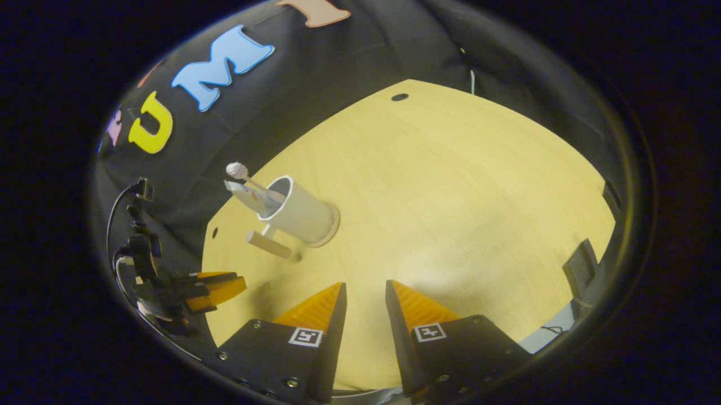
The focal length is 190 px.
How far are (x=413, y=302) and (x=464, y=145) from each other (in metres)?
0.31

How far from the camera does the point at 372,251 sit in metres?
0.27

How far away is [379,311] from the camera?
222 mm

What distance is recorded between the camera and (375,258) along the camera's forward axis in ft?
0.87

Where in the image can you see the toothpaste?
(248,197)

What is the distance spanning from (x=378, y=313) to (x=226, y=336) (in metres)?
0.50

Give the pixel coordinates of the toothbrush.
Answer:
(236, 168)

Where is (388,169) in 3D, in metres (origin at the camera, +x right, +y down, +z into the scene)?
(0.063, -0.109, 0.334)

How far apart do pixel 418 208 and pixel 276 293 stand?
312 millimetres

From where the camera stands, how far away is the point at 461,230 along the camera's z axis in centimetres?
22.2

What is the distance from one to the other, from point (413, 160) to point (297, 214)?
0.23 m

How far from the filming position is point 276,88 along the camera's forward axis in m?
0.41

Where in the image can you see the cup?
(301, 216)

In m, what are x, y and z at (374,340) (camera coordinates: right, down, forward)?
(0.026, 0.187, 0.202)

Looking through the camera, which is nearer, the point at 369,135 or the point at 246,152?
the point at 369,135

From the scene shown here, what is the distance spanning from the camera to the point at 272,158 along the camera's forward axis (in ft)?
2.15

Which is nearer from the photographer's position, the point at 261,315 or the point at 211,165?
the point at 261,315

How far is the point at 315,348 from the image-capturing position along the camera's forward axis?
0.06 meters

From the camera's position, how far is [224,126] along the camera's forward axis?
461 mm

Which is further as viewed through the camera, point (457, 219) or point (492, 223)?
point (457, 219)
